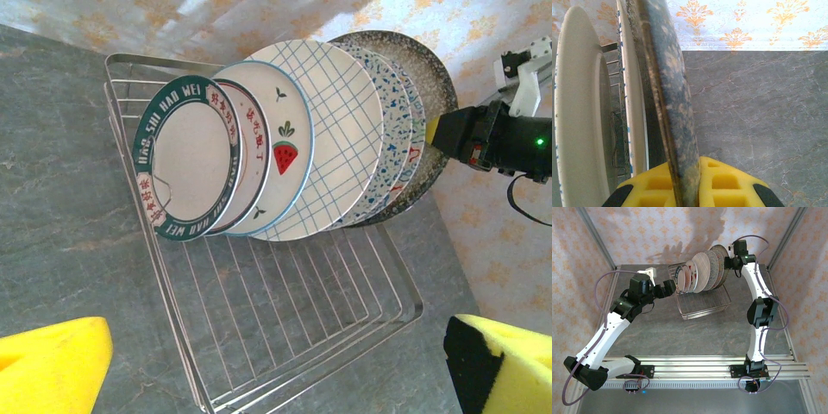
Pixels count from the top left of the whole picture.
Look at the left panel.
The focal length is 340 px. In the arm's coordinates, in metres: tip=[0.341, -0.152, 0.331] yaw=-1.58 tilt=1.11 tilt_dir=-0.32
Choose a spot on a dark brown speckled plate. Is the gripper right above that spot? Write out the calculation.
Dark brown speckled plate: pixel (424, 72)
Going straight down, the gripper lands at: (105, 396)
Offset right in the picture ≈ 0.241 m
Offset up in the picture ≈ 0.341 m
Picture right, in the arm's axes = (cos(yaw), sin(yaw)) = (cos(-1.58), sin(-1.58)) = (-0.009, -1.000)
Picture up, in the arm's axes = (-sin(yaw), cos(yaw)) = (1.000, -0.009)
Move = offset right · picture right + offset up · picture up = 0.241 · (-0.009, -1.000) + 0.341 · (1.000, -0.009) = (0.339, -0.244) m
Goal = tip + move = (0.341, -0.152) + (0.339, -0.244) = (0.680, -0.396) m
Distance to move = √(0.339² + (-0.244)²) = 0.418 m
Lined up (within 0.02 m)? 0.418 ≥ 0.02, so no
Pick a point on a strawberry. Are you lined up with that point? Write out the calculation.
Strawberry: pixel (285, 150)
Going straight down, the gripper lands at: (105, 396)
Offset right in the picture ≈ 0.105 m
Offset up in the picture ≈ 0.236 m
Picture right, in the arm's axes = (cos(yaw), sin(yaw)) = (cos(-1.58), sin(-1.58)) = (-0.009, -1.000)
Picture up, in the arm's axes = (-sin(yaw), cos(yaw)) = (1.000, -0.009)
Move = offset right · picture right + offset up · picture up = 0.105 · (-0.009, -1.000) + 0.236 · (1.000, -0.009) = (0.235, -0.107) m
Goal = tip + move = (0.341, -0.152) + (0.235, -0.107) = (0.576, -0.259) m
Distance to move = √(0.235² + (-0.107)²) = 0.258 m
Lined up (within 0.02 m)? 0.258 ≥ 0.02, so no
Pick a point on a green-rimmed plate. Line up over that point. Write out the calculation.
Green-rimmed plate: pixel (185, 160)
Going straight down, the gripper lands at: (105, 396)
Offset right in the picture ≈ 0.015 m
Offset up in the picture ≈ 0.229 m
Picture right, in the arm's axes = (cos(yaw), sin(yaw)) = (cos(-1.58), sin(-1.58)) = (-0.009, -1.000)
Picture up, in the arm's axes = (-sin(yaw), cos(yaw)) = (1.000, -0.009)
Move = offset right · picture right + offset up · picture up = 0.015 · (-0.009, -1.000) + 0.229 · (1.000, -0.009) = (0.229, -0.017) m
Goal = tip + move = (0.341, -0.152) + (0.229, -0.017) = (0.570, -0.169) m
Distance to move = √(0.229² + (-0.017)²) = 0.230 m
Lined up before the move (within 0.02 m)? 0.230 ≥ 0.02, so no
